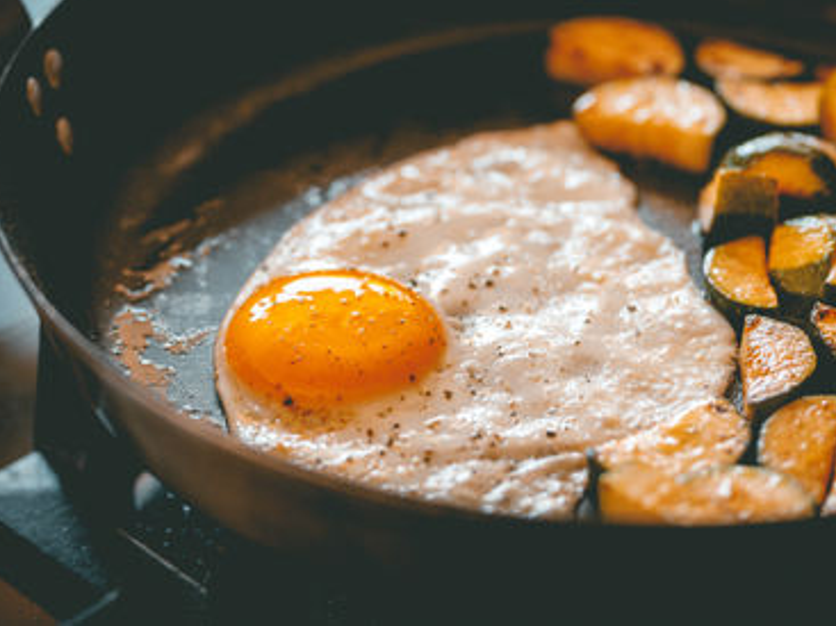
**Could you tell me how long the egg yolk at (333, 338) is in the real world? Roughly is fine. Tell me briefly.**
Roughly 42 mm at its longest.

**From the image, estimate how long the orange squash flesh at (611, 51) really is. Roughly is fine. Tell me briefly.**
I'd put the orange squash flesh at (611, 51) at 35 mm.

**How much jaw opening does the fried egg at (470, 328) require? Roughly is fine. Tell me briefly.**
About 97 mm, judging by the image.

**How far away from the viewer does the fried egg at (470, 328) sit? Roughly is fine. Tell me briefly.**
It's roughly 290 mm from the lens.

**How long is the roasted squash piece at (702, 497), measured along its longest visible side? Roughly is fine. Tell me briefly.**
It's 36 mm long.

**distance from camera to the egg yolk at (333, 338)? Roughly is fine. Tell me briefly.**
Roughly 273 mm from the viewpoint.

